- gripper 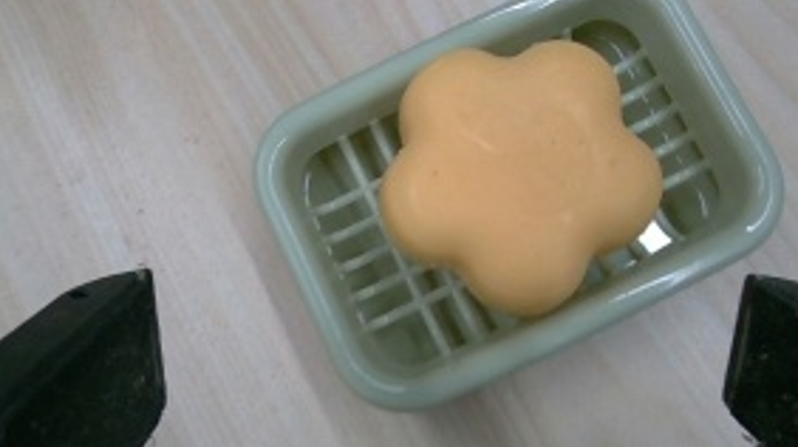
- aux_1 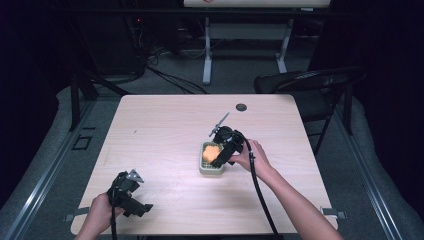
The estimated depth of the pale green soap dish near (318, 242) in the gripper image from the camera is 0.162 metres.
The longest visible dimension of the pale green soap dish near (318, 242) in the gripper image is 0.121 metres.
